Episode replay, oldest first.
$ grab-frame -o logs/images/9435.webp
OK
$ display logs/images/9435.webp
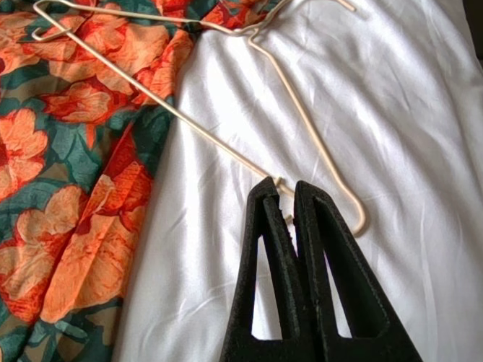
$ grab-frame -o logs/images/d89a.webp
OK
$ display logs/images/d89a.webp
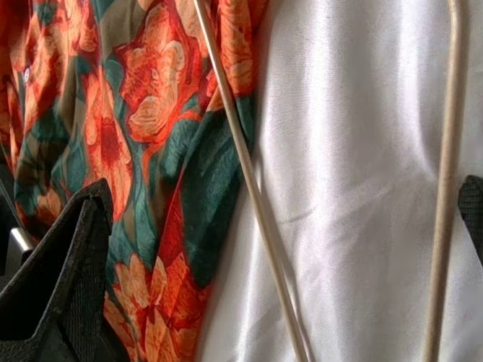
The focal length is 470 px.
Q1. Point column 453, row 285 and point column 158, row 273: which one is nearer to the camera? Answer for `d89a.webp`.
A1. point column 453, row 285

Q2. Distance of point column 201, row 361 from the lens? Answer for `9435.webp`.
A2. around 270 millimetres

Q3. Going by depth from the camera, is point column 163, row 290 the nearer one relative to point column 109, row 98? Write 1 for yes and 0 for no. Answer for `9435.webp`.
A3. 1

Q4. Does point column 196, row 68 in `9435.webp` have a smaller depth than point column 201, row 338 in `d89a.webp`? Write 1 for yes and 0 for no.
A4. 0

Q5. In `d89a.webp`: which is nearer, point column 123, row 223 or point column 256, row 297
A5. point column 256, row 297

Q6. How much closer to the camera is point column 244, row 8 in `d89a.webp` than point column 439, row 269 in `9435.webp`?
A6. 133 millimetres

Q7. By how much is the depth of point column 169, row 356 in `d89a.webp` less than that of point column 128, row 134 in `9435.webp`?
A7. 113 millimetres

